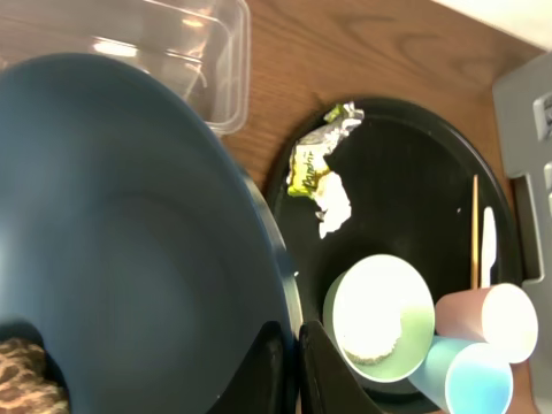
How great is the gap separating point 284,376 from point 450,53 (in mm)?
609

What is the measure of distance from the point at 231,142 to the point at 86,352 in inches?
10.99

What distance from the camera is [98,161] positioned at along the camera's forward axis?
153 mm

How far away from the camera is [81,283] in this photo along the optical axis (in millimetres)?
153

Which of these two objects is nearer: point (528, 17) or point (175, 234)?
point (175, 234)

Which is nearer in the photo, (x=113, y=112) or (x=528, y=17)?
(x=113, y=112)

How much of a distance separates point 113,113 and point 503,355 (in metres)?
0.39

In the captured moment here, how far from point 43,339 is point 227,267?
0.275 feet

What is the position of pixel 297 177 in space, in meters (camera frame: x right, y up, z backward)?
(0.023, 0.030, -0.389)

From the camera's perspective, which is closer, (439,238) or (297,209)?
(297,209)

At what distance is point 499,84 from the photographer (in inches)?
22.12

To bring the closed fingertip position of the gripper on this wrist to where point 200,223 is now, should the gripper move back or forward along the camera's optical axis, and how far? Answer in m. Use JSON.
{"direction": "forward", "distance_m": 0.048}

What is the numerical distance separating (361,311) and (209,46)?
12.20 inches

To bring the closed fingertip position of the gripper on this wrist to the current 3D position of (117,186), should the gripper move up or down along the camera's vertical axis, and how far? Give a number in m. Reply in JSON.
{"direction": "up", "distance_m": 0.042}

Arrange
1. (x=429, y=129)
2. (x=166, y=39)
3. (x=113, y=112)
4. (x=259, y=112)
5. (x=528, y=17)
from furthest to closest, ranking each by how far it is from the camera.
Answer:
(x=528, y=17), (x=429, y=129), (x=259, y=112), (x=166, y=39), (x=113, y=112)

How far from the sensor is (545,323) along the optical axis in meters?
0.46

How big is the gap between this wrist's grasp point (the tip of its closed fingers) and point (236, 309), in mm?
41

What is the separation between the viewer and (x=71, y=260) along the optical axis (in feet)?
0.51

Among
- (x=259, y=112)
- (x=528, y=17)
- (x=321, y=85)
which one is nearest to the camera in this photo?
(x=259, y=112)

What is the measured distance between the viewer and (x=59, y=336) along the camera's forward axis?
0.15m

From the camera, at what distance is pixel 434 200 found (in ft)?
1.55

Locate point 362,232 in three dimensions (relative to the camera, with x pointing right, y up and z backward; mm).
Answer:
(100, -30, -425)

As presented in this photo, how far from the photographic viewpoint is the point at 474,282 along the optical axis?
0.46 m

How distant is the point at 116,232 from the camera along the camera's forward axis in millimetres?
153

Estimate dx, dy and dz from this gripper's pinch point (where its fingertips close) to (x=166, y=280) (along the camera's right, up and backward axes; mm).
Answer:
(-45, 6, -49)

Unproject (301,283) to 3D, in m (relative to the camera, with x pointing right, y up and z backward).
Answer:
(0.027, -0.079, -0.385)

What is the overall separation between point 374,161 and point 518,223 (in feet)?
0.81
